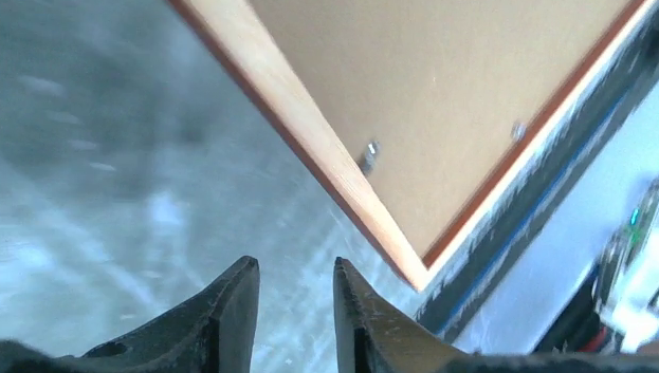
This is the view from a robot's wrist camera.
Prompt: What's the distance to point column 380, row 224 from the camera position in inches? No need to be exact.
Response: ~9 inches

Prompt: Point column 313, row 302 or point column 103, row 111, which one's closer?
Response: Point column 103, row 111

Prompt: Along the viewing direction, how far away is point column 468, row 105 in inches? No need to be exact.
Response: ~10 inches

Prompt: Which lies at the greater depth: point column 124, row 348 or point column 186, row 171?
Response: Point column 186, row 171

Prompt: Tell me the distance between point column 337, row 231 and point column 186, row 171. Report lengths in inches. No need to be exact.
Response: ~4 inches

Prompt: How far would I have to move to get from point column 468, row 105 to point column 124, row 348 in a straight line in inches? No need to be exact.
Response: ~9 inches

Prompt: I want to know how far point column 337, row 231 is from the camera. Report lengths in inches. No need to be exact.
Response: ~10 inches

